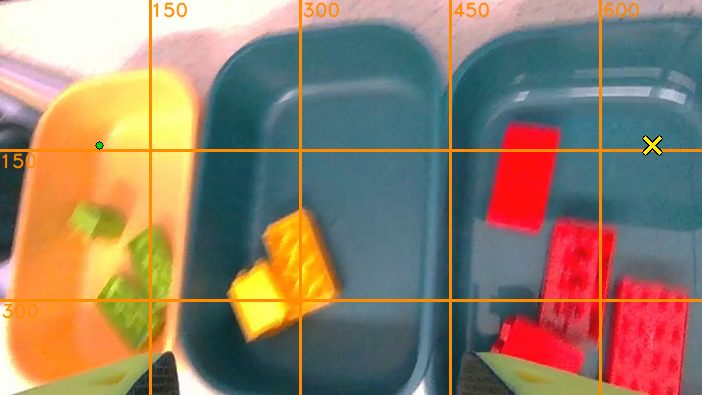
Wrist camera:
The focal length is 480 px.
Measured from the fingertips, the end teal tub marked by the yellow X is 29.2 cm away.
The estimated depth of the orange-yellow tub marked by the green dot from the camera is 44.3 cm.
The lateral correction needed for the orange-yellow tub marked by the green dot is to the left.
